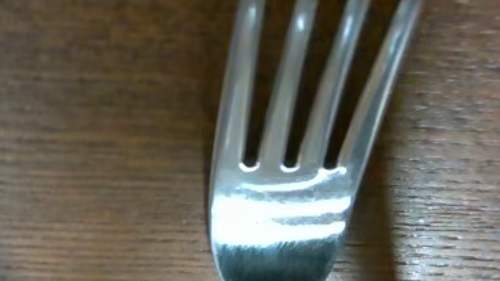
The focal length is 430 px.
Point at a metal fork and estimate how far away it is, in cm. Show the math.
Pixel: (280, 204)
Endpoints: (213, 164), (349, 209)
Size in the image = sqrt((349 - 213)^2 + (209 - 164)^2) = 143 px
Actual size: about 2.6 cm
Distance from the camera = focal length * actual size / size in the image = 430 * 2.6 / 143 = 7.8 cm
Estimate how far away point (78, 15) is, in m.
0.065
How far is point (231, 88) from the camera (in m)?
0.068
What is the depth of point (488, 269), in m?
0.089
